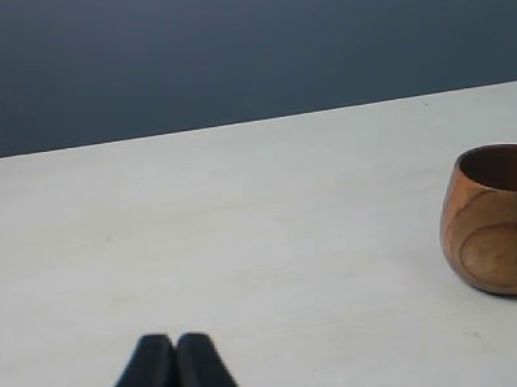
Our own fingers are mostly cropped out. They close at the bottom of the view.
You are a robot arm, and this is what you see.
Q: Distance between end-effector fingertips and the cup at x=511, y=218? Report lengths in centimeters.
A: About 31.3 centimeters
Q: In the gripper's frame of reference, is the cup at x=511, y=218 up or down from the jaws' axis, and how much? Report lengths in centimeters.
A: Down: 5.9 centimeters
